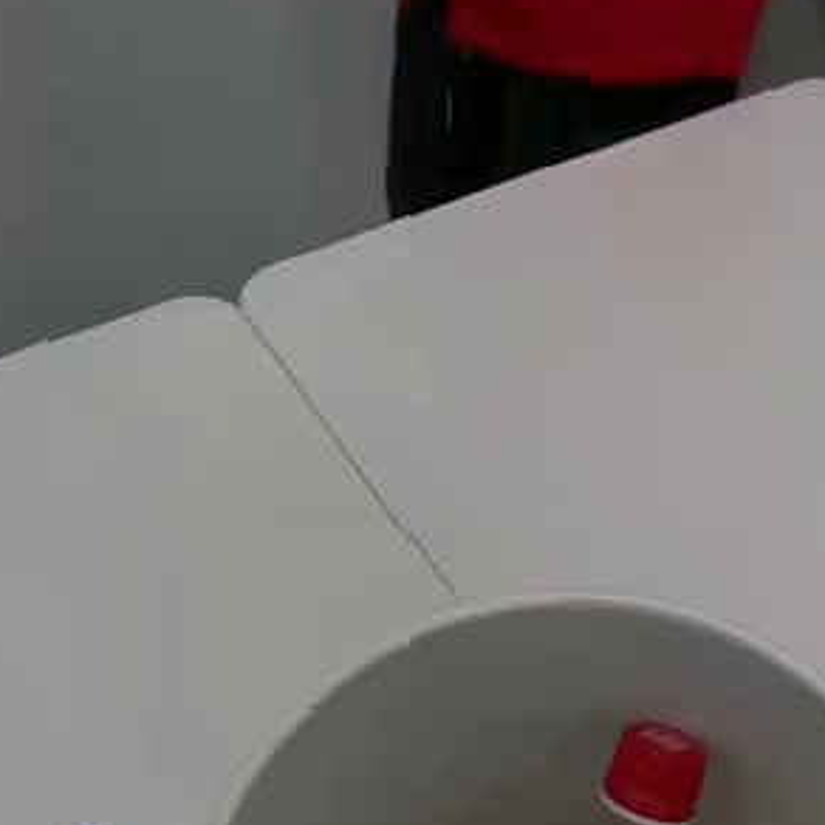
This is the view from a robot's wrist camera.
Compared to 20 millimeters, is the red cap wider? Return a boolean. True
